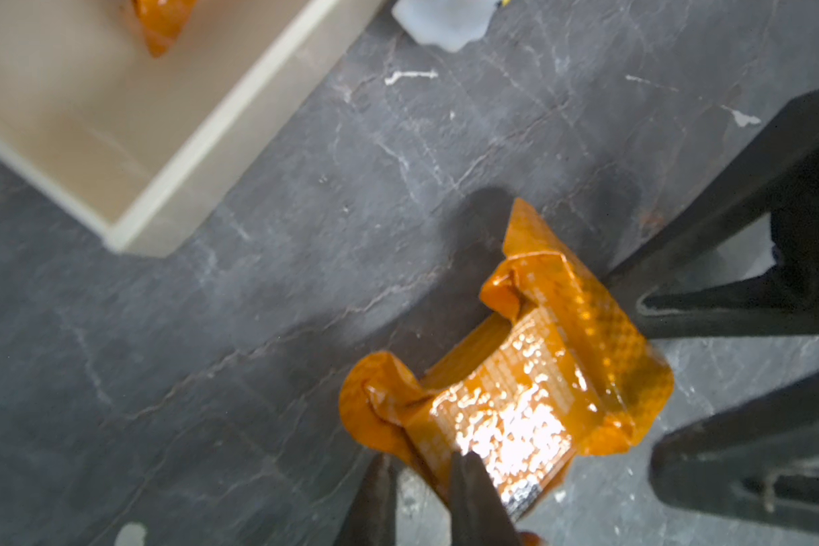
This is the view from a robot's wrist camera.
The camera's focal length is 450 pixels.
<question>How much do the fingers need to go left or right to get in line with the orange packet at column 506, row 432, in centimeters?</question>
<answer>Roughly 1.8 cm right for the orange packet at column 506, row 432.</answer>
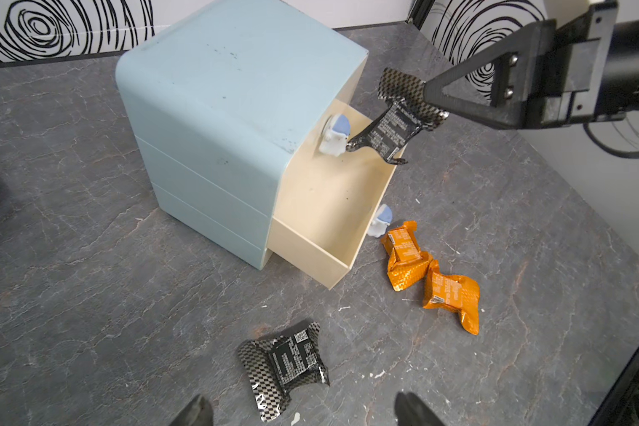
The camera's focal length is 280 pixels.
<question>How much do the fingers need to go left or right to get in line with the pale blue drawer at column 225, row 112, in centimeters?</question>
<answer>Roughly 5.0 cm left for the pale blue drawer at column 225, row 112.</answer>
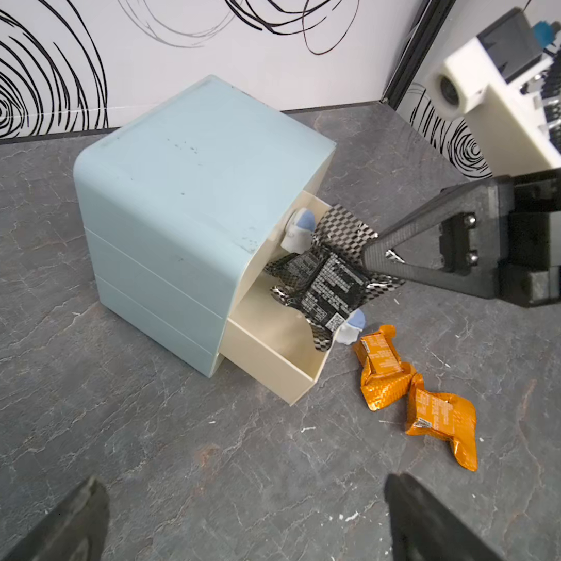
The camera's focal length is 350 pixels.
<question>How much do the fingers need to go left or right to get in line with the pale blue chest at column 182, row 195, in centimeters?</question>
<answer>Roughly 4.0 cm left for the pale blue chest at column 182, row 195.</answer>
